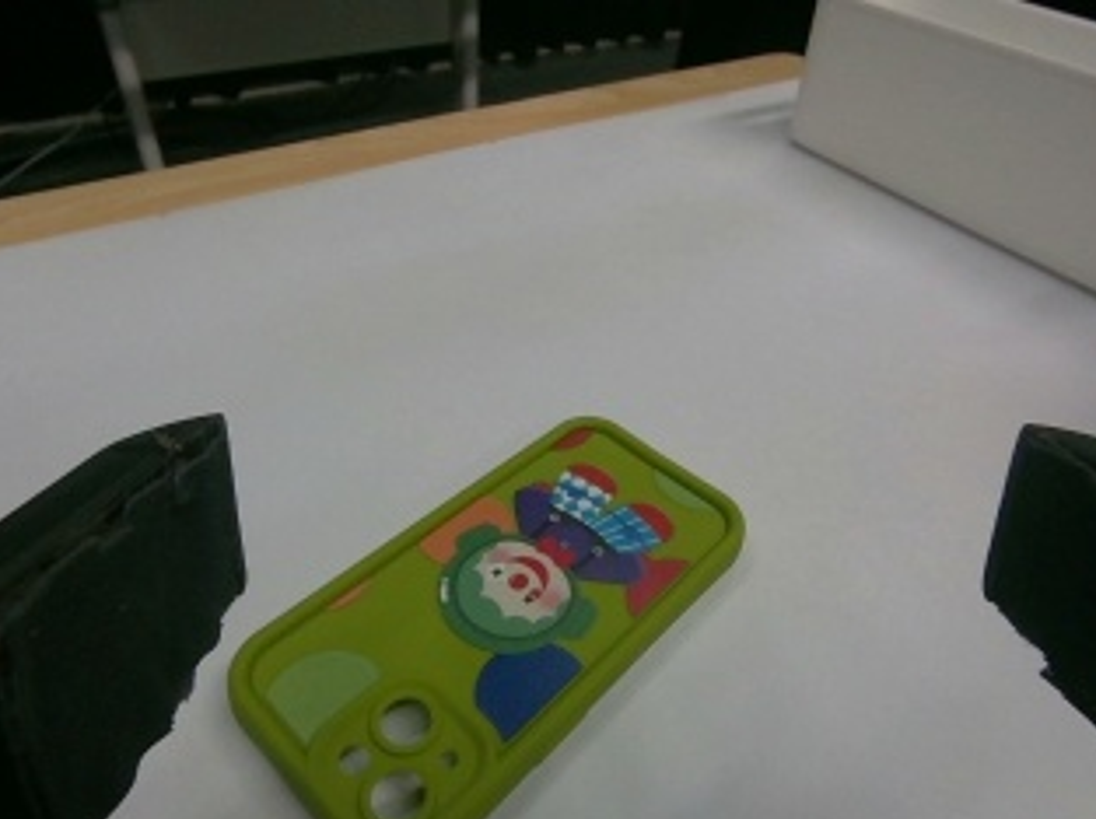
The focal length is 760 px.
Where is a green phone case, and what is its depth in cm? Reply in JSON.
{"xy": [425, 673], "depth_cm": 19.9}
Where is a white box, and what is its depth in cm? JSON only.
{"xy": [1087, 138], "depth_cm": 35.8}
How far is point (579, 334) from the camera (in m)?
0.332
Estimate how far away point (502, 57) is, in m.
2.441
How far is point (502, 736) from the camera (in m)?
0.188
